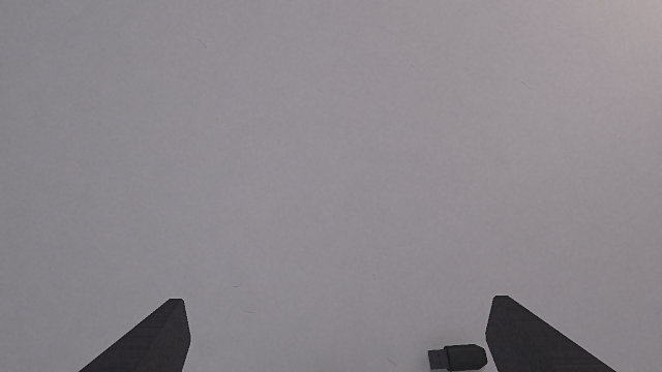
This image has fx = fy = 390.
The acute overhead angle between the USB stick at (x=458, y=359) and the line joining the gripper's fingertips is 3 deg.
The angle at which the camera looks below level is 62 deg.
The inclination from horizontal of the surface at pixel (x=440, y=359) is 0 deg.
